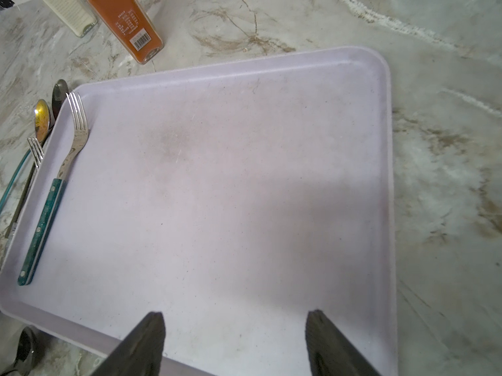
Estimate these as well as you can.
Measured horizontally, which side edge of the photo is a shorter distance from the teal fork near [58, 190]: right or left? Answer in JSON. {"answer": "left"}
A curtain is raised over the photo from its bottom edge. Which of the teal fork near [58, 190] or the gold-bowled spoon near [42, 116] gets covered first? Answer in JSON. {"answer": "the teal fork"}
